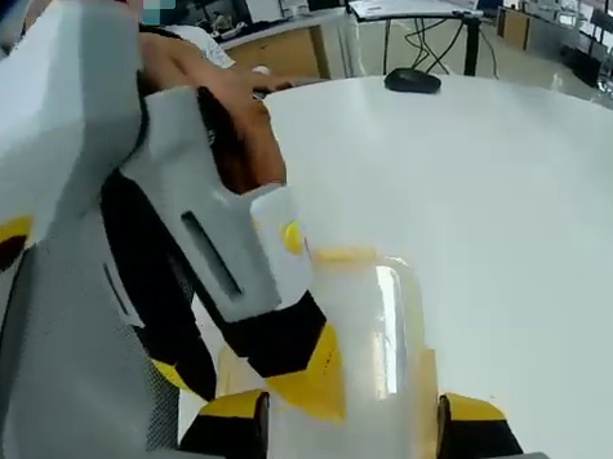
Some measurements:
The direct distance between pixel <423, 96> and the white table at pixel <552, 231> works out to 31.0 centimetres.
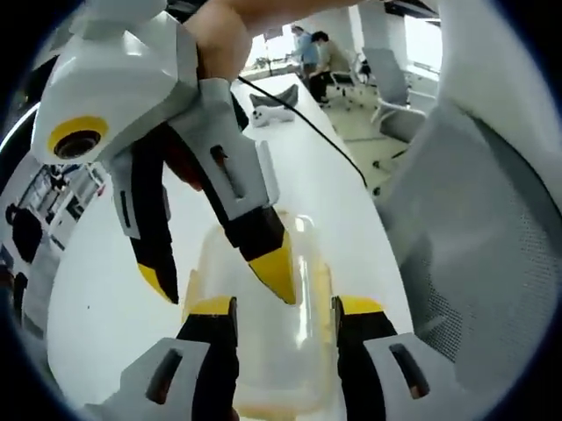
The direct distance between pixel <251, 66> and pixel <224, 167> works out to 487.6 centimetres.
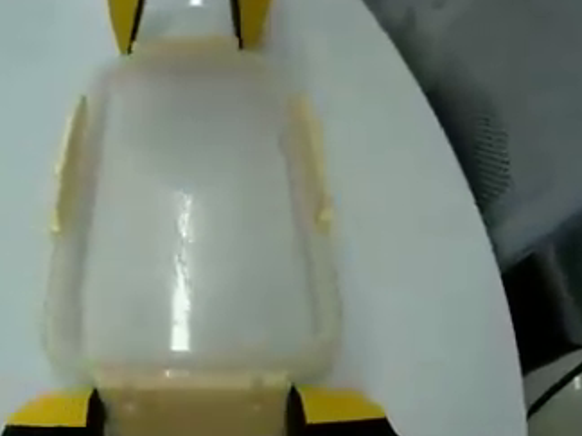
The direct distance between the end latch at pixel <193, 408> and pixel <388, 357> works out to 7.8 centimetres.
